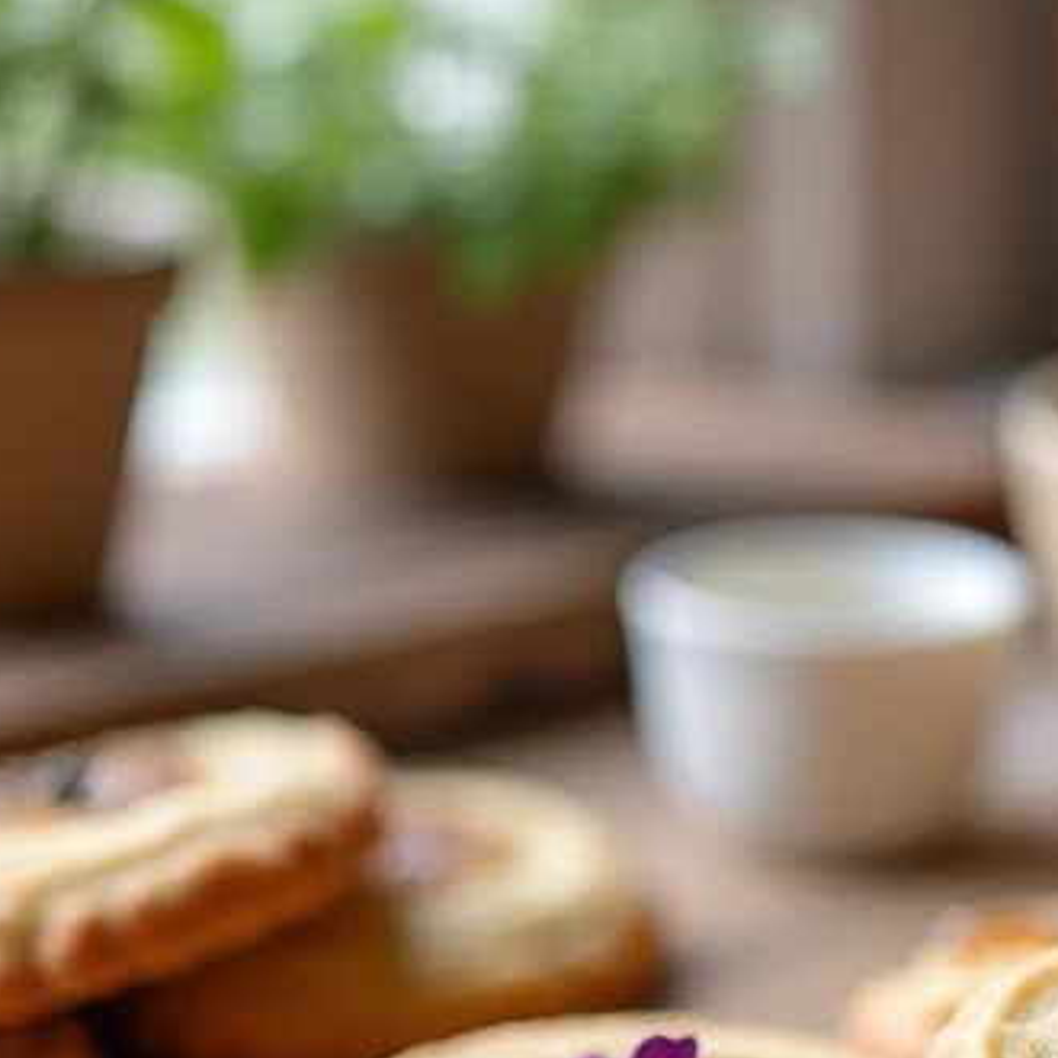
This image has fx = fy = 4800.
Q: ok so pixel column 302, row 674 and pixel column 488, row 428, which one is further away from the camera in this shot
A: Pixel column 488, row 428.
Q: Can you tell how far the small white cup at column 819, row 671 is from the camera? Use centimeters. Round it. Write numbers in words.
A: Fifty-nine centimetres.
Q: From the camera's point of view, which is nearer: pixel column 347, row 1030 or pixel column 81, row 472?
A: Pixel column 347, row 1030.
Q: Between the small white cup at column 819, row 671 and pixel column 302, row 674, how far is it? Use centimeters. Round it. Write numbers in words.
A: Seven centimetres.
